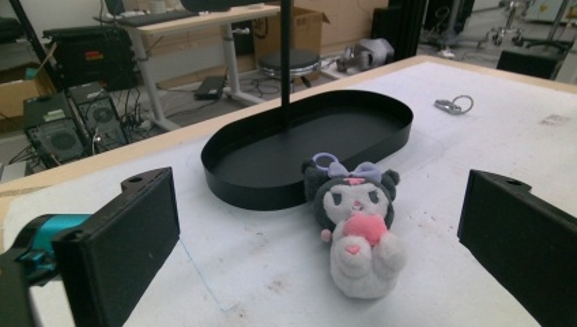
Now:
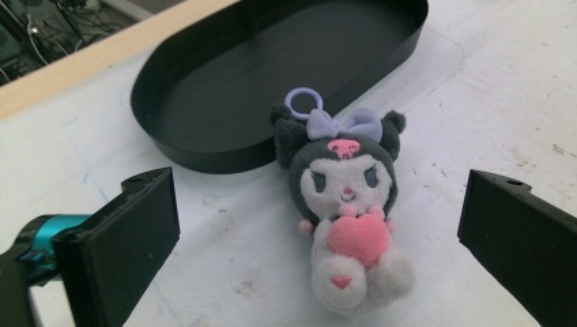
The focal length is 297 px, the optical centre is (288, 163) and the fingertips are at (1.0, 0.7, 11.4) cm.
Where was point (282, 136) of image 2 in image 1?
[310, 177]
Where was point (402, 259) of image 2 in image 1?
[396, 238]
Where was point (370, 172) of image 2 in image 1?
[373, 193]
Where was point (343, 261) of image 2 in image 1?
[354, 237]
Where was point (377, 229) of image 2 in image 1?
[378, 221]
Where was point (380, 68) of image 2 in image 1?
[380, 148]
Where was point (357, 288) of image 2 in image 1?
[364, 254]
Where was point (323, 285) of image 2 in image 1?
[340, 255]
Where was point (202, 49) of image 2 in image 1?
[249, 135]
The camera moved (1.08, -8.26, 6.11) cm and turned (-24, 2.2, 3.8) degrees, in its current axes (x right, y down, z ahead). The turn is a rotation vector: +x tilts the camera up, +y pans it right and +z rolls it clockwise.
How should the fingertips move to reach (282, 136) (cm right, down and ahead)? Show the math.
Match in image 1: (310, 177)
Lens distortion: small
With the camera's turn undone = (310, 177) rotated by (24, -2.2, -3.8) degrees = (296, 46)
Shift in y = 46 − 136 = -90 px
Pixels from centre = 46 − 163 = -117 px
Depth = (focal length × move down − pixels from centre × move ahead) ÷ shift = (297 × (-8.26) − (-117) × 6.11) ÷ (-90) = (-2453.22 − (-714.87)) ÷ (-90) = -1738.35 ÷ (-90) = 19.3 cm
Right of the camera = (x − centre x) × depth ÷ focal length = (282 − 288) × 19.3 ÷ 297 = -0.4 cm
Down from the camera = (y − centre y) × depth ÷ focal length = (136 − 163) × 19.3 ÷ 297 = -1.8 cm
Offset = (right, down, depth) − fingertips = (-0.4, -1.8, 19.3) − (1.0, 0.7, 11.4) = (-1.4, -2.5, 7.9) cm
Between the fingers? no
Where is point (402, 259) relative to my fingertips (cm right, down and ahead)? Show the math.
Match in image 1: (396, 238)
Lens distortion: small
With the camera's turn undone = (396, 238) rotated by (24, -2.2, -3.8) degrees = (382, 105)
Shift in y = 105 − 259 = -154 px
Pixels from centre = 105 − 163 = -58 px
Depth = (focal length × move down − pixels from centre × move ahead) ÷ shift = (297 × (-8.26) − (-58) × 6.11) ÷ (-154) = (-2453.22 − (-354.38)) ÷ (-154) = -2098.84 ÷ (-154) = 13.6 cm
Right of the camera = (x − centre x) × depth ÷ focal length = (402 − 288) × 13.6 ÷ 297 = 5.2 cm
Down from the camera = (y − centre y) × depth ÷ focal length = (259 − 163) × 13.6 ÷ 297 = 4.4 cm
Offset = (right, down, depth) − fingertips = (5.2, 4.4, 13.6) − (1.0, 0.7, 11.4) = (4.2, 3.7, 2.2) cm
Between the fingers? no
